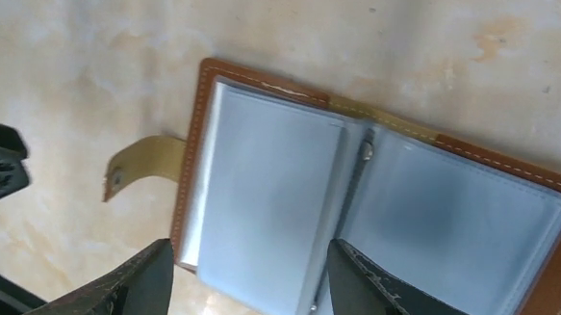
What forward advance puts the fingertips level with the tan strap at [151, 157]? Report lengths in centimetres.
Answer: 5 cm
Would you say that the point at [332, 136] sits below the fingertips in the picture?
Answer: no
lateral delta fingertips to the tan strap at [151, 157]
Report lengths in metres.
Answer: left 0.05 m
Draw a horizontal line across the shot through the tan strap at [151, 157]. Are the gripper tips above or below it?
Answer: below
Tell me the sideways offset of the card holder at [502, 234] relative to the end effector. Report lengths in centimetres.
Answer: right 8 cm
